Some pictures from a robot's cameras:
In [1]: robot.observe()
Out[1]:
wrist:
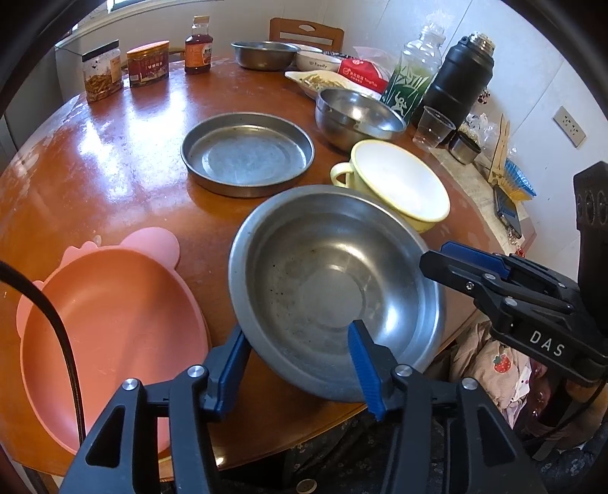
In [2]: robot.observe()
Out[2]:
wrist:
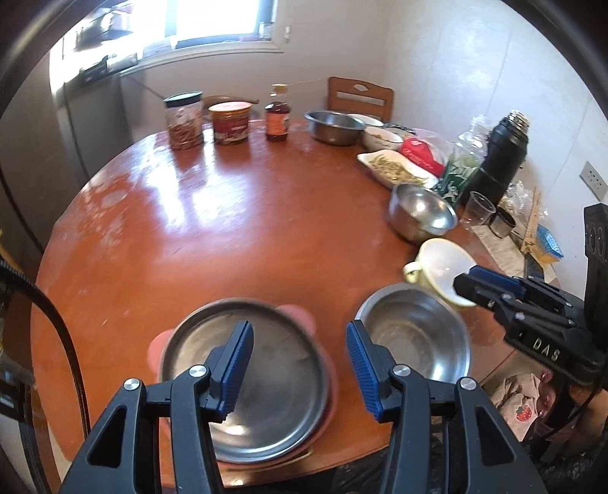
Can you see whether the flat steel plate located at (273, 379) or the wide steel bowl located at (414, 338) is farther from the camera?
The wide steel bowl.
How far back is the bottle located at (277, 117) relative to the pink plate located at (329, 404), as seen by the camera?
~12.1in.
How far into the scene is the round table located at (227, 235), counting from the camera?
~12.3in.
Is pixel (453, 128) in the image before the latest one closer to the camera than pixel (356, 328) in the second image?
No.
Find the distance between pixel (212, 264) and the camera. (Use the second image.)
~11.0in.
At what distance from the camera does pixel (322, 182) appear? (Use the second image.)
~16.7in.
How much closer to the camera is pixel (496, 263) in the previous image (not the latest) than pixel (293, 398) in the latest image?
1.9in.
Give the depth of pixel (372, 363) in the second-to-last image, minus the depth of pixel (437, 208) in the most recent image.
-10.2in.
